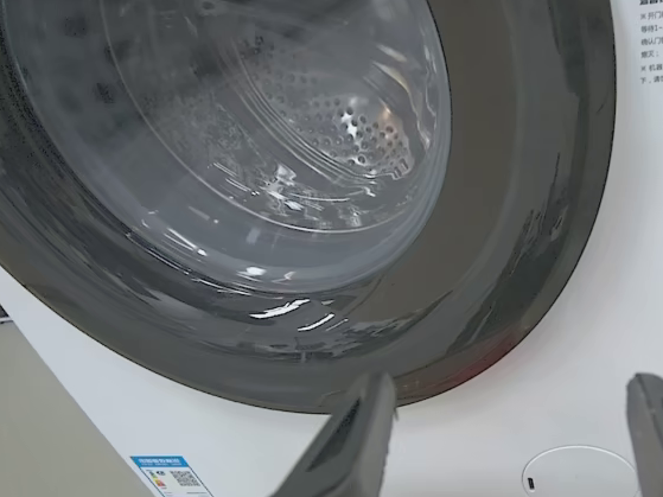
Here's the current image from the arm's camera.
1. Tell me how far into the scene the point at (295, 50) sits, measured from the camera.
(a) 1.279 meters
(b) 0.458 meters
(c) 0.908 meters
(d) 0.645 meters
b
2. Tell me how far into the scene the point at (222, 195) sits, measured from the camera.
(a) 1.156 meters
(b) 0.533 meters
b
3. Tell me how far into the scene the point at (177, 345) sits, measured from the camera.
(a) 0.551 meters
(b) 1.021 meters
a
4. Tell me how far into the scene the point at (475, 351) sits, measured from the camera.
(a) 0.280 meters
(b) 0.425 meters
b
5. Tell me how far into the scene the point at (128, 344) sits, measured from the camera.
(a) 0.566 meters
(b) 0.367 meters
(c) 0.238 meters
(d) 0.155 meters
a
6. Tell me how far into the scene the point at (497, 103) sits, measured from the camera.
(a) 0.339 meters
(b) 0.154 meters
a
